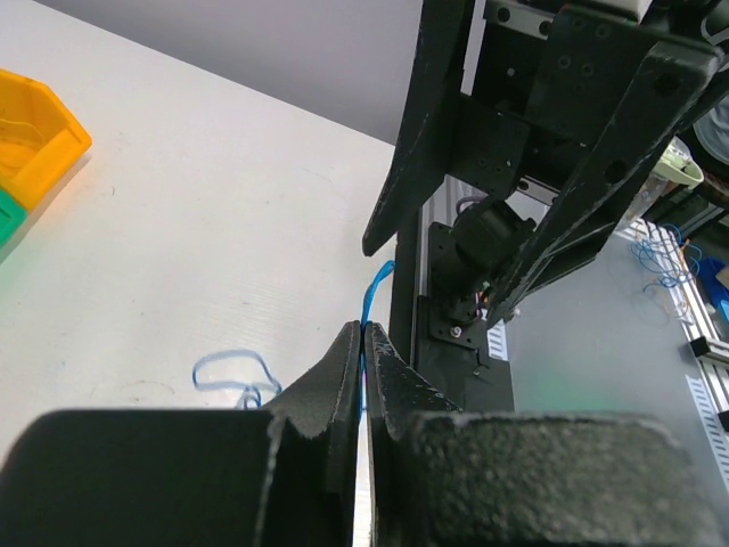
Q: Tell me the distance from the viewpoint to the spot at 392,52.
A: About 68.1 centimetres
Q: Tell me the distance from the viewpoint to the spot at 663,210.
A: About 212.4 centimetres
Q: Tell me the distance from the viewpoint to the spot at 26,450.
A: About 3.2 centimetres
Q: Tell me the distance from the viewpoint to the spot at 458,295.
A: About 58.3 centimetres
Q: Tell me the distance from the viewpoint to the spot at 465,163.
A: About 25.1 centimetres
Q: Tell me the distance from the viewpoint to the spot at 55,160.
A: About 45.3 centimetres
